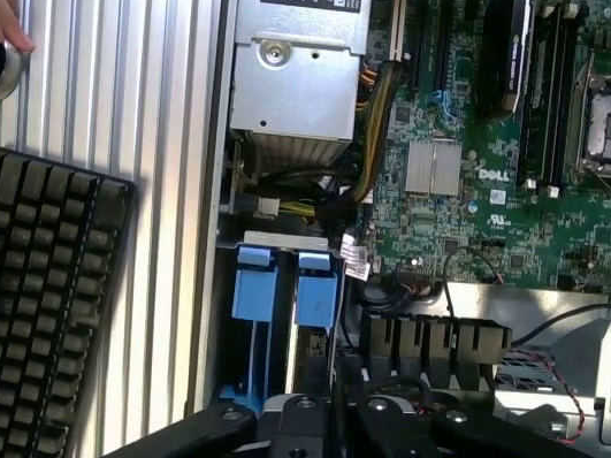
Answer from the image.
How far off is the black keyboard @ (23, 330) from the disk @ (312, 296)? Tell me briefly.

Around 26.1 centimeters, point to point.

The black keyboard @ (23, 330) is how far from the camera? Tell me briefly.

Around 35.6 centimeters.

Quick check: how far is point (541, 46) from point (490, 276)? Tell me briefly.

My estimate is 19.3 centimeters.

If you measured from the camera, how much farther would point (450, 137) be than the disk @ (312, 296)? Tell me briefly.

Estimated 13.9 centimeters.

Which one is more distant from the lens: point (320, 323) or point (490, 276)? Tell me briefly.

It's point (490, 276).

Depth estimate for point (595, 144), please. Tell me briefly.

It's roughly 38.5 centimeters from the lens.

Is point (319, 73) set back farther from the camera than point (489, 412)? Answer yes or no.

no

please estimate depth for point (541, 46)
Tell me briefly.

It's 37.0 centimeters away.

